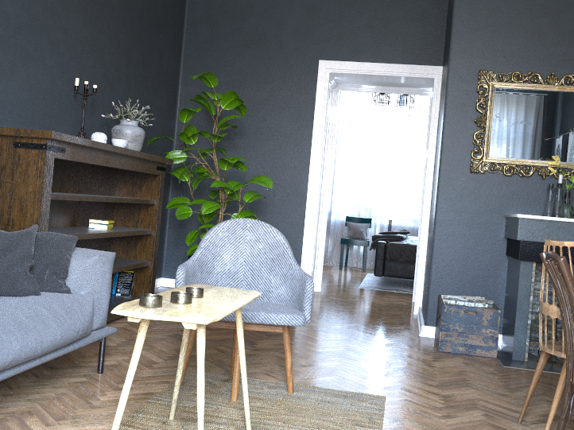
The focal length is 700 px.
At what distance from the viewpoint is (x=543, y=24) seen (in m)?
5.21

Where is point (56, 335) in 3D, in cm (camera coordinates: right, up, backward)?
(-91, -48, -280)

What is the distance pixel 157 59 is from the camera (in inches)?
246

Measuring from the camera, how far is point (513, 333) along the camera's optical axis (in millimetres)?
4764

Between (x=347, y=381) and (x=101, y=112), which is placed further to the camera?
(x=101, y=112)

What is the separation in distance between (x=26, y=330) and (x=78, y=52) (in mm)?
2670

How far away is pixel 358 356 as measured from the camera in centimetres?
439

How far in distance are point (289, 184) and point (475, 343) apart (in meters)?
2.58

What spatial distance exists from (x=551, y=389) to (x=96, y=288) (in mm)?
2545

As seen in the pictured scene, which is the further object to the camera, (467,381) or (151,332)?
(151,332)

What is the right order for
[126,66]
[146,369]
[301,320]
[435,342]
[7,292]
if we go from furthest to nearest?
[126,66] > [435,342] > [146,369] > [301,320] > [7,292]

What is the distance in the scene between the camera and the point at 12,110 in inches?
159

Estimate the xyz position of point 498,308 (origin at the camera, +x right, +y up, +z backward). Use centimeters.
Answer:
(142, -63, -477)

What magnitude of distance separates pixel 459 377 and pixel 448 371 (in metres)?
0.13

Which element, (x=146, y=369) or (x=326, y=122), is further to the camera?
(x=326, y=122)

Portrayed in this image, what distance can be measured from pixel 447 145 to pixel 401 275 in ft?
10.3

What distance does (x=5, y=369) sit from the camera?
2.52 m

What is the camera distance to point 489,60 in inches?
208

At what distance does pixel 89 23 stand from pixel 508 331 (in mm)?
3636

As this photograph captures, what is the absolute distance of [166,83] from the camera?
652 cm

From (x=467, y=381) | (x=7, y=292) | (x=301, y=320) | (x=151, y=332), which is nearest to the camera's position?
(x=7, y=292)

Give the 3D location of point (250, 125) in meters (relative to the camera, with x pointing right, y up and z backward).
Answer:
(-0.35, 0.86, -6.74)

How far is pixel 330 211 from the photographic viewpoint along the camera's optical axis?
11167mm
